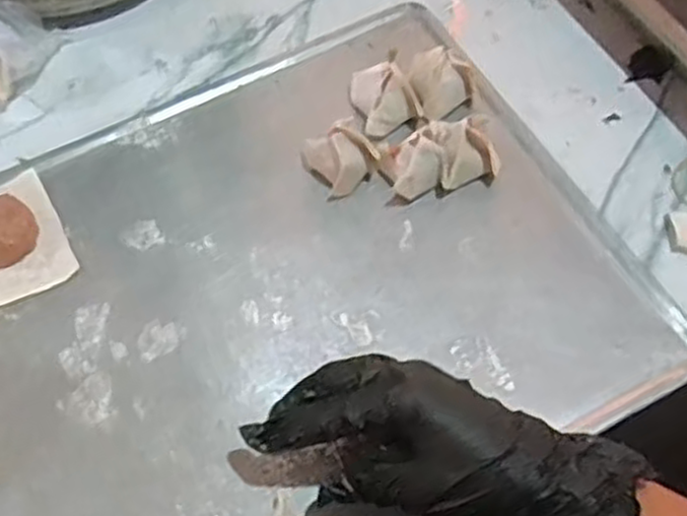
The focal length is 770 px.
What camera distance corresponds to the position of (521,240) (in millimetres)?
485

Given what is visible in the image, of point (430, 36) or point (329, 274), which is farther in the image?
point (430, 36)

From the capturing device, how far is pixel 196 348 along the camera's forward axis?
449 mm

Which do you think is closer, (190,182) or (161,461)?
(161,461)

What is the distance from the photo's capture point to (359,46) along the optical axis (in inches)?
22.27

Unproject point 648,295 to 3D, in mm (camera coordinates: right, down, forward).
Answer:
(181, 23, 465)

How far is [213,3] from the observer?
59.3 centimetres

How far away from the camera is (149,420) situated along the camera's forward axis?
0.43 metres

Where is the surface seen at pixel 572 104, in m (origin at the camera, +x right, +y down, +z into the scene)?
(0.155, -0.102, 0.546)

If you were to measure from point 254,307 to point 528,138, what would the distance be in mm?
213

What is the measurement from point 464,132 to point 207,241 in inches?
6.79

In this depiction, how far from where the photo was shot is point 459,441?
34.0 centimetres

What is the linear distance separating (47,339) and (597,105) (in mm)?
392

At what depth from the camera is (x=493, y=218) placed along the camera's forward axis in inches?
19.41

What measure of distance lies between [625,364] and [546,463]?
128 millimetres

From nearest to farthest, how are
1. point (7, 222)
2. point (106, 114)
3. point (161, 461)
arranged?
point (161, 461), point (7, 222), point (106, 114)

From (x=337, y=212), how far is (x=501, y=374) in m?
0.15

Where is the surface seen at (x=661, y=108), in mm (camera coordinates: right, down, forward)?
(211, -98, 538)

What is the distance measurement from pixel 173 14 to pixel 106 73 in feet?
0.23

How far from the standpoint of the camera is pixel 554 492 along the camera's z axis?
13.03 inches

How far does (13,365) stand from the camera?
43.8cm

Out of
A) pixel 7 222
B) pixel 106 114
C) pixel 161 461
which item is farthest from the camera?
pixel 106 114

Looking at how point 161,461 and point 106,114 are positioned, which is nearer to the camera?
point 161,461
